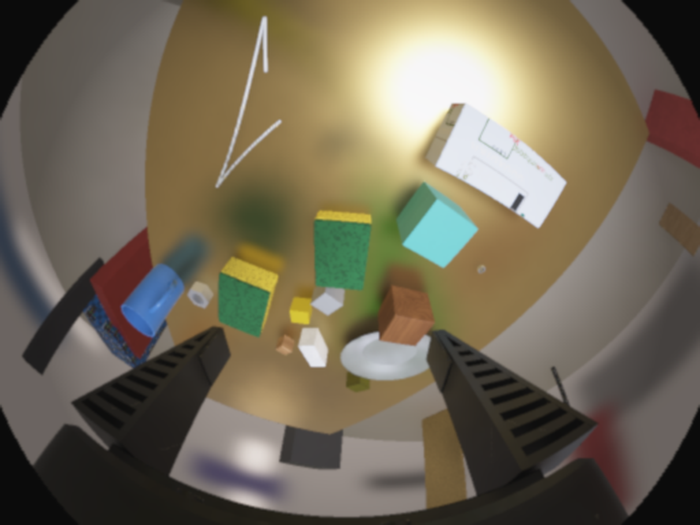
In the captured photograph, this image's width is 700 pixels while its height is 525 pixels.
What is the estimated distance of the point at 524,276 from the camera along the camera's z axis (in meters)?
0.29

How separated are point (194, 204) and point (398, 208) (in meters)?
0.25

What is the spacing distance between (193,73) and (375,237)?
28.9 centimetres

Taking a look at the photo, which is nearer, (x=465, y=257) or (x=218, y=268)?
(x=465, y=257)

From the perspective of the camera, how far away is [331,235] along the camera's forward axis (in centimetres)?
24.0

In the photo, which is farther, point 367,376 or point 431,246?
point 367,376

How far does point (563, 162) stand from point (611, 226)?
1764mm

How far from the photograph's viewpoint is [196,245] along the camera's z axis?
0.29 m

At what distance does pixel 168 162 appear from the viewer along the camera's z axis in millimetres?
215

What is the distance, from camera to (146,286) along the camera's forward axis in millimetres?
274

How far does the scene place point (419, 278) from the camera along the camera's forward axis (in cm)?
30.2

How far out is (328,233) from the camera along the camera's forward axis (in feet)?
0.78

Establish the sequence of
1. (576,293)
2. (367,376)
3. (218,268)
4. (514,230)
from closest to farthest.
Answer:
(514,230) → (218,268) → (367,376) → (576,293)

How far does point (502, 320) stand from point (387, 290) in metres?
0.23

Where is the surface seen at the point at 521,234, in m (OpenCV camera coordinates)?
(0.225, -0.037, 0.250)

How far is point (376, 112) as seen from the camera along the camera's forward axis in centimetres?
18.8

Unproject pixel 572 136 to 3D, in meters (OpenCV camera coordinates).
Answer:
(0.268, -0.152, 0.161)
